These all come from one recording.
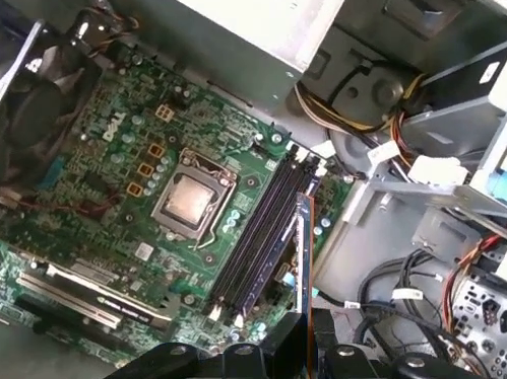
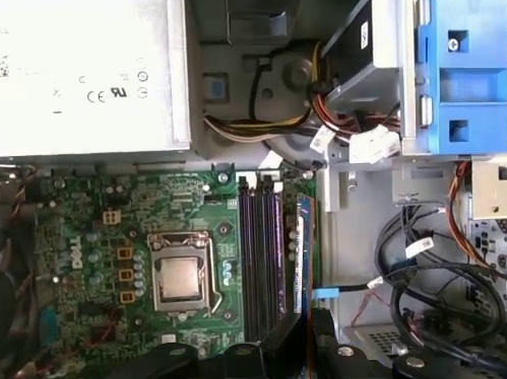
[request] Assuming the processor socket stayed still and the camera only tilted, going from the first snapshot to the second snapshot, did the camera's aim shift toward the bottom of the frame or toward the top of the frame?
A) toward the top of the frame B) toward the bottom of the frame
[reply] A
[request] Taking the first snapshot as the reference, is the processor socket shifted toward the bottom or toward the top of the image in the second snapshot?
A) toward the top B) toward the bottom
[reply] B
